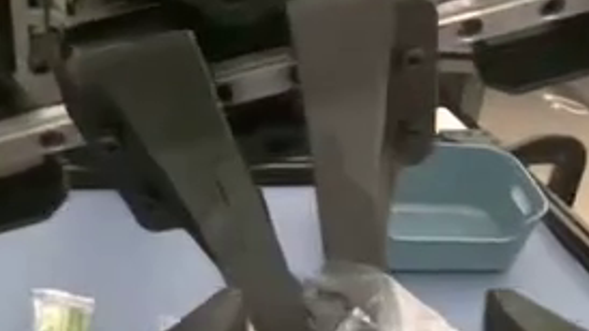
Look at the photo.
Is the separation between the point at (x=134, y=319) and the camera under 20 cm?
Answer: No
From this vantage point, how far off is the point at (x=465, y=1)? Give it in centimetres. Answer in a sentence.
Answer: Measured from the camera, the point at (x=465, y=1) is 16.1 cm away.
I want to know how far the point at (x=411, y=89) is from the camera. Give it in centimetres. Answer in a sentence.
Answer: The distance between the lens and the point at (x=411, y=89) is 15.2 cm.
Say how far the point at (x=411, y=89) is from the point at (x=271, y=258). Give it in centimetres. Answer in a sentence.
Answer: The straight-line distance between the point at (x=411, y=89) and the point at (x=271, y=258) is 5.2 cm.
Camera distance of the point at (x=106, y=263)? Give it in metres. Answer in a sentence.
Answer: The point at (x=106, y=263) is at a depth of 0.478 m.
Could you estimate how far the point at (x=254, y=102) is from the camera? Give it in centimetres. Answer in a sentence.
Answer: From the lens, the point at (x=254, y=102) is about 16.5 cm away.
